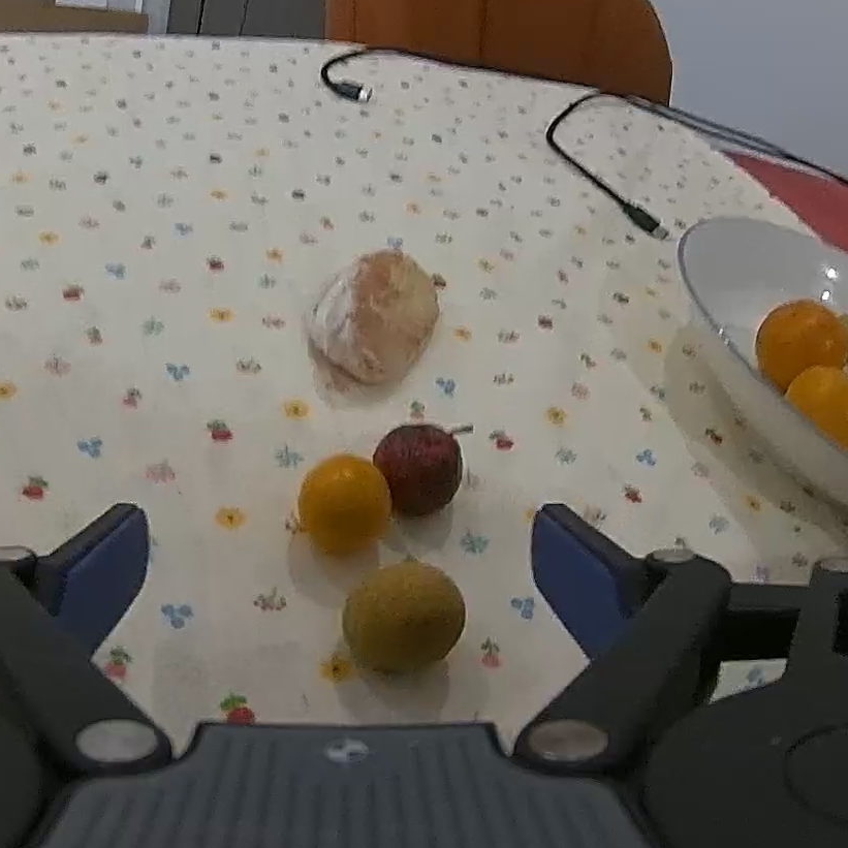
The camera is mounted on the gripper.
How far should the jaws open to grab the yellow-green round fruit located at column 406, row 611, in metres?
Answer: Somewhere near 0.028 metres.
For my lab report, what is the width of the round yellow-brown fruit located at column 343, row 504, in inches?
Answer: Around 0.9 inches across.
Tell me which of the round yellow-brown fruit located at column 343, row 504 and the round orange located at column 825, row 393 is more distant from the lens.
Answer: The round orange.
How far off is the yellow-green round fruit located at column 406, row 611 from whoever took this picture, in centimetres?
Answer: It's about 16.4 centimetres away.
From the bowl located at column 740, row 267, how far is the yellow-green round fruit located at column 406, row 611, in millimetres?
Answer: Somewhere around 263 millimetres.
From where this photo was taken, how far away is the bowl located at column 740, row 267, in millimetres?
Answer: It's about 334 millimetres away.
